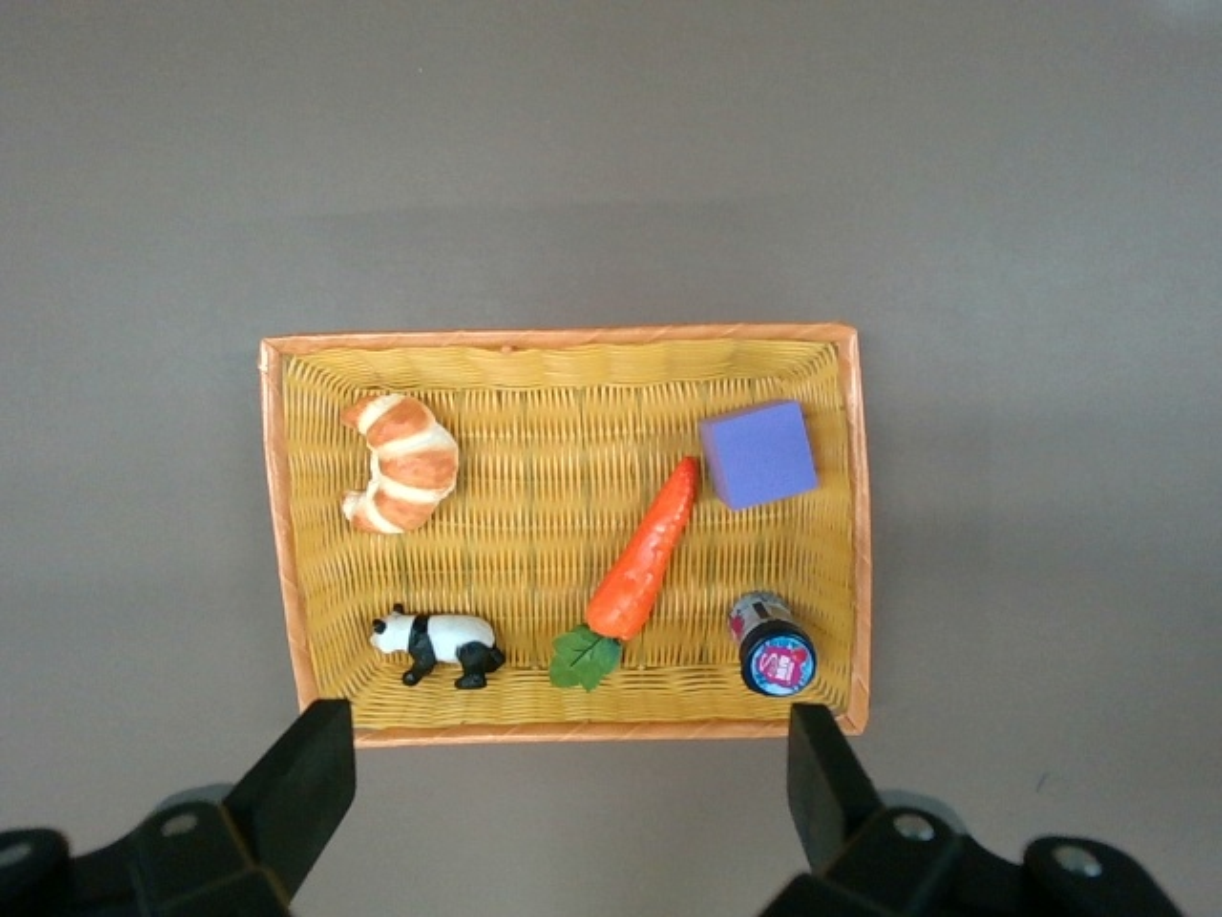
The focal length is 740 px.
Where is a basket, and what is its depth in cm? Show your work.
Pixel: (569, 425)
Opposite edges: (276, 542), (868, 527)
Size in pixels = √((868 − 276)² + (542 − 527)²) = 592 px
Physical size ≈ 39.7 cm
Distance from the camera = focal length × physical size / size in pixels = 740 × 39.7 / 592 = 49.6 cm
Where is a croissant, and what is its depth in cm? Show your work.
Pixel: (413, 449)
Opposite edges: (400, 394), (400, 532)
Size in pixels = 532 − 394 = 138 px
Physical size ≈ 9.6 cm
Distance from the camera = focal length × physical size / size in pixels = 740 × 9.6 / 138 = 51.5 cm
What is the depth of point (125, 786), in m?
0.576
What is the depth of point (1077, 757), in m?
0.586
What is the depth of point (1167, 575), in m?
0.571
